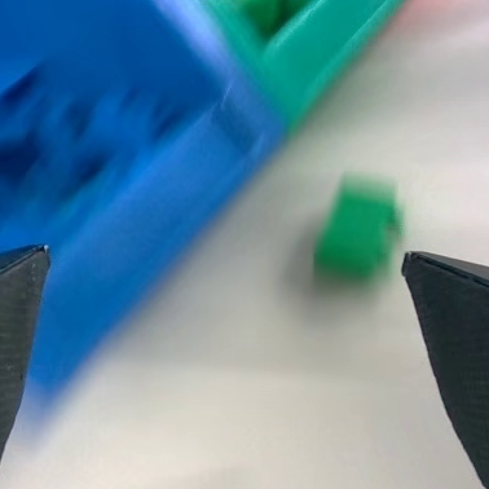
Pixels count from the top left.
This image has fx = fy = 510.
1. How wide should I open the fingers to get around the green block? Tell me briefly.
I'd say 0.9 in.
